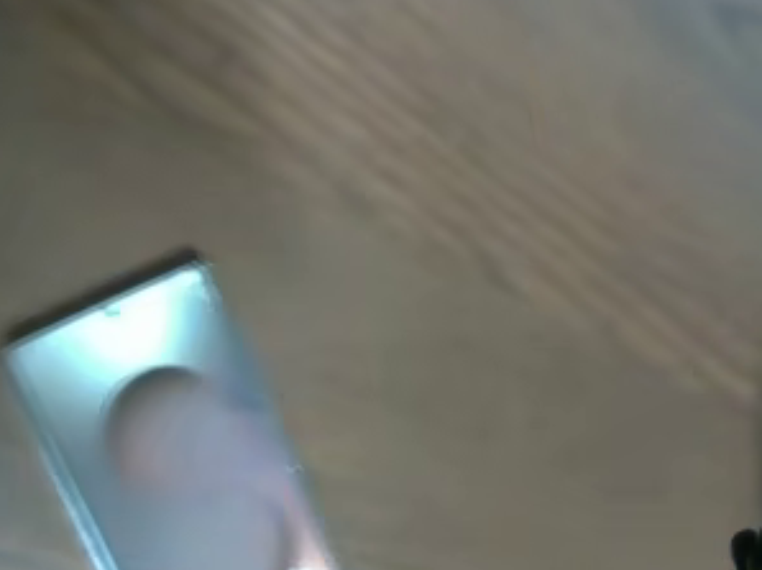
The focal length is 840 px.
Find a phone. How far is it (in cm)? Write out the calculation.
Position in the image: (175, 469)
Endpoints: (85, 546), (291, 450)
Size in the image = √((291 − 85)² + (546 − 450)²) = 227 px
Real size ≈ 8.3 cm
Depth = focal length × real size / size in the image = 840 × 8.3 / 227 = 30.7 cm
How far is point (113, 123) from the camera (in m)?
0.303
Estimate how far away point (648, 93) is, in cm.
48.9
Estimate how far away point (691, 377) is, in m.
0.492
